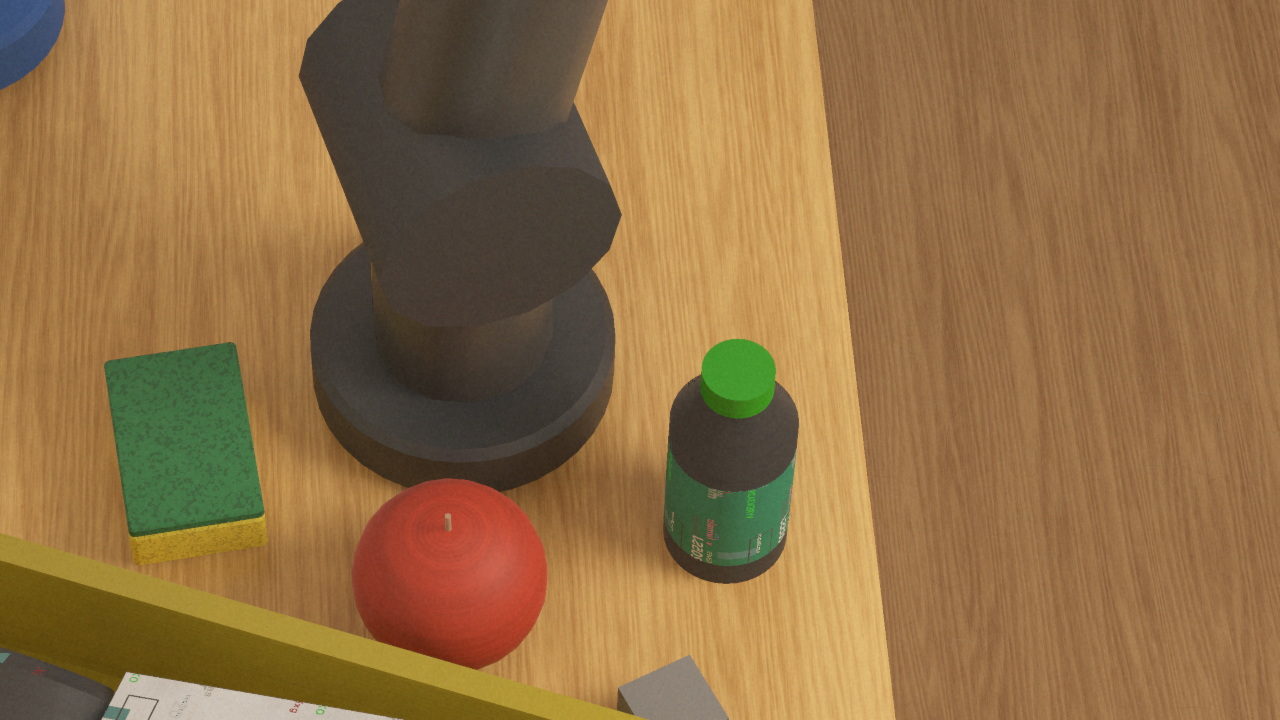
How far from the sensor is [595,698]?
1.553 metres

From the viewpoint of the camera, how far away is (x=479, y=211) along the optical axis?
1.450 meters

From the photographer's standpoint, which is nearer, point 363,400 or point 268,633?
point 268,633

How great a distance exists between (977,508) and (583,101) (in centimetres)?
69.2

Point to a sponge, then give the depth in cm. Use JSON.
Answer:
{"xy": [185, 453], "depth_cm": 158.0}

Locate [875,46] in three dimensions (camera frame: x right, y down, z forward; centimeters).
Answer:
(16.1, -21.4, 254.8)

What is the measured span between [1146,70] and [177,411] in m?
1.116

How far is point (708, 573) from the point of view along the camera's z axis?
1.580 m

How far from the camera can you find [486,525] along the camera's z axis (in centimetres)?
151.4

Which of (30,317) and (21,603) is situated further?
(30,317)

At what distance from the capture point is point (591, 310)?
1620 mm

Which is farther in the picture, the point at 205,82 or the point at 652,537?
the point at 205,82

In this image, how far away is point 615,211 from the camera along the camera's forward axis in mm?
1483

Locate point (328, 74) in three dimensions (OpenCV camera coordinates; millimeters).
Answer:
(-125, -114, 1492)

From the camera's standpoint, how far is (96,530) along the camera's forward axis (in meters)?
1.592

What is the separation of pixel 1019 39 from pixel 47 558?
3.958 ft

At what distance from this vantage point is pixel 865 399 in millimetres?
2386

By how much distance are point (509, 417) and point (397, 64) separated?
203 millimetres
